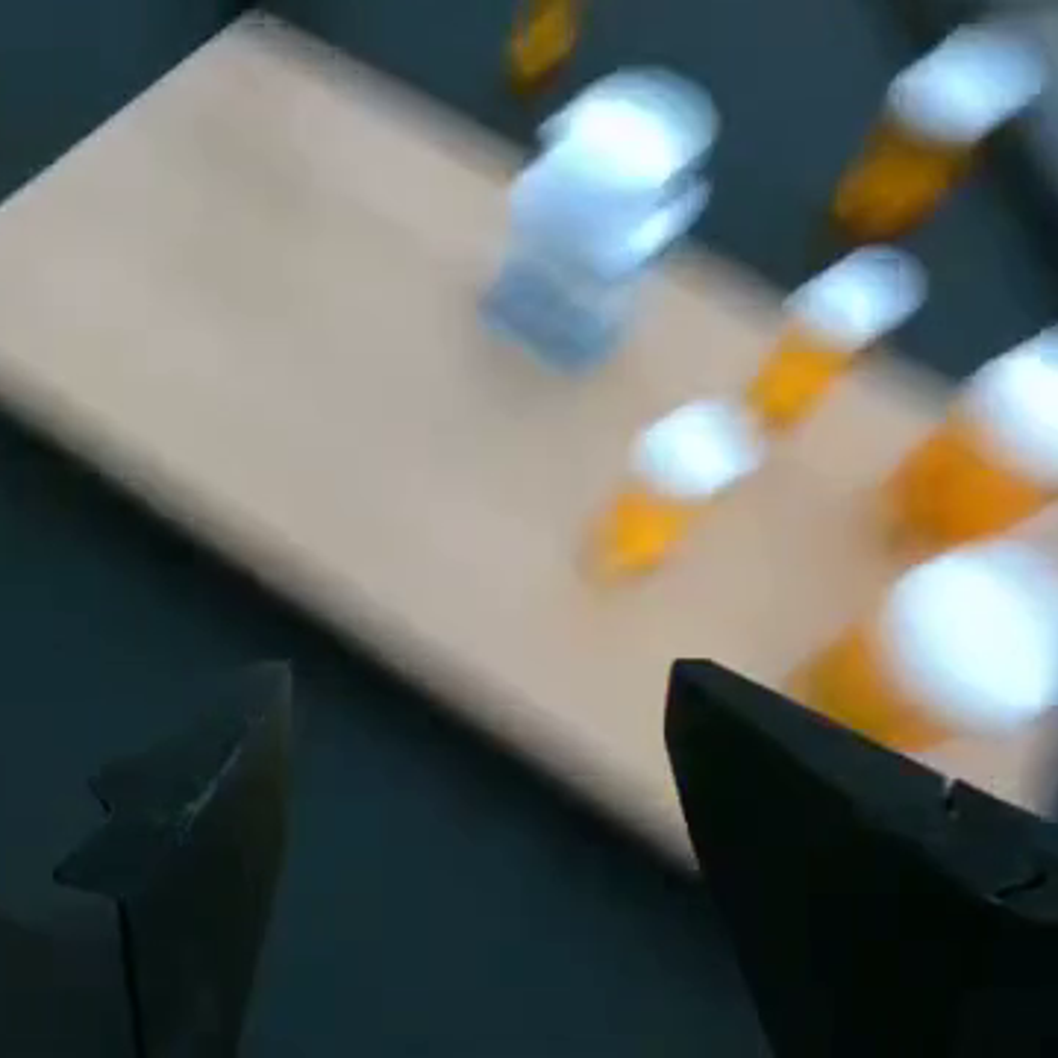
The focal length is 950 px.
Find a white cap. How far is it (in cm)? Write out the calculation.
Pixel: (862, 295)
Endpoints: (836, 262), (884, 333)
Size in the image = √((884 − 836)² + (333 − 262)²) = 86 px
Actual size ≈ 2.8 cm
Distance from the camera = focal length × actual size / size in the image = 950 × 2.8 / 86 = 30.9 cm
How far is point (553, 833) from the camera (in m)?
0.314
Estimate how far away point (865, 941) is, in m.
0.069
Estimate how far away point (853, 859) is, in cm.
7.0
